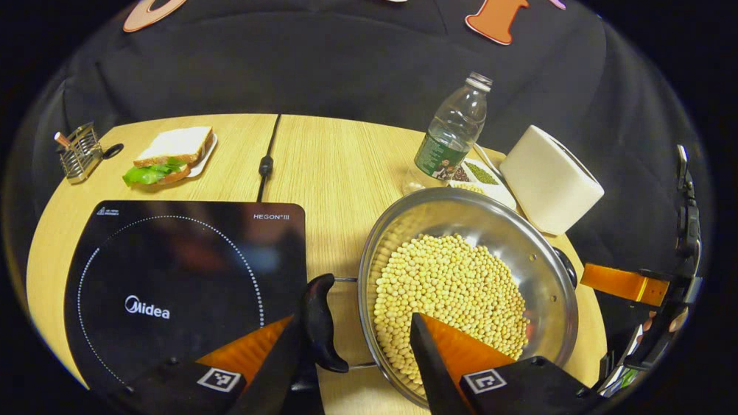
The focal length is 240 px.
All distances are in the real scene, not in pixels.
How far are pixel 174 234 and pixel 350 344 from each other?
0.20 meters

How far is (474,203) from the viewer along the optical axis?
0.27m

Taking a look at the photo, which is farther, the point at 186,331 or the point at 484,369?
the point at 186,331

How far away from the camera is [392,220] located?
0.20 meters

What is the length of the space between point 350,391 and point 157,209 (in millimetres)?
274

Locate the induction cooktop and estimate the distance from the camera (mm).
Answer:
(177,297), 121 mm

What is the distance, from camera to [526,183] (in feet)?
1.39

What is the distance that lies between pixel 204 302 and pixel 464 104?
0.34 m

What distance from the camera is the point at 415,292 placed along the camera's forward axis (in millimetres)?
210

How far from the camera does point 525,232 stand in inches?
10.17

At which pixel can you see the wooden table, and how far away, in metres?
[325, 165], 0.358 metres

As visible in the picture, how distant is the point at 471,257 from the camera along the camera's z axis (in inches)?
10.54

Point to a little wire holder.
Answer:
[78, 151]

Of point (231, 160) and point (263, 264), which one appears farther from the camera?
point (231, 160)

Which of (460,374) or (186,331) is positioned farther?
(186,331)

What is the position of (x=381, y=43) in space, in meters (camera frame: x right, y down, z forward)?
(0.031, -0.351, 0.337)

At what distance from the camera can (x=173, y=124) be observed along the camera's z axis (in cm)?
34.8

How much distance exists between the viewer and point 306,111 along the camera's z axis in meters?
0.46

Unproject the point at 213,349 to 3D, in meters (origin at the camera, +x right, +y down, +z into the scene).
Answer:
(-0.105, 0.110, 0.104)

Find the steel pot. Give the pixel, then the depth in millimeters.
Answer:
[468, 286], 235 millimeters

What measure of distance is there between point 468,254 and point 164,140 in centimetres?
48.2
